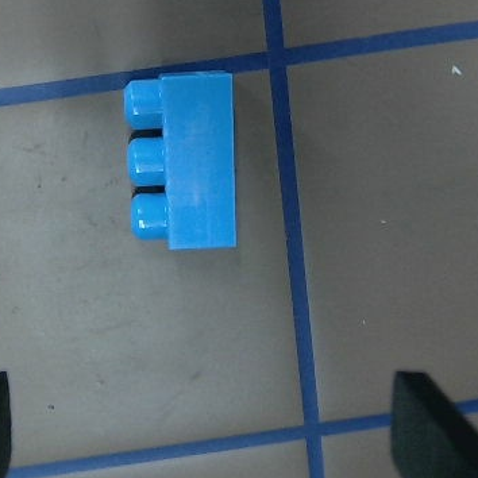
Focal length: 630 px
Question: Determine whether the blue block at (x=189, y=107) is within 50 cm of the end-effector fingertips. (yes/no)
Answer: Yes.

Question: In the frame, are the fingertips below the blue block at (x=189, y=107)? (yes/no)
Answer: Yes.

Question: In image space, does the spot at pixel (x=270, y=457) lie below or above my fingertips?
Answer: Below.

